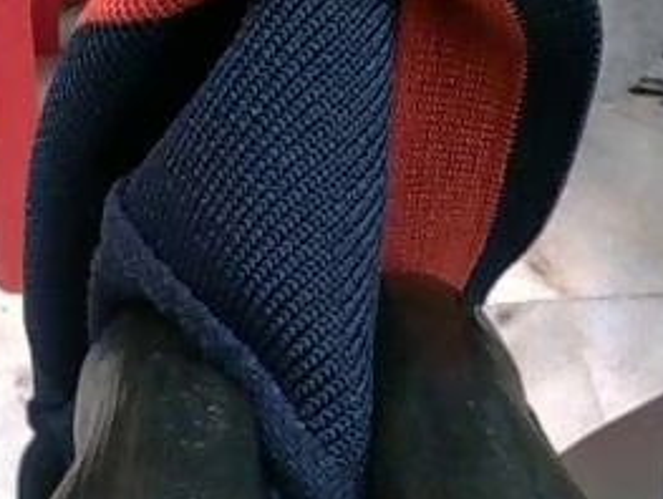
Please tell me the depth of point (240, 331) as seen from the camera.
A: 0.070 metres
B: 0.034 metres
A: 0.070 metres

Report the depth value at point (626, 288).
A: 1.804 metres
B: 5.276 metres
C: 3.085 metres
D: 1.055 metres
D: 1.055 metres

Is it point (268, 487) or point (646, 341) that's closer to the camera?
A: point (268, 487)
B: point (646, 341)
A: point (268, 487)

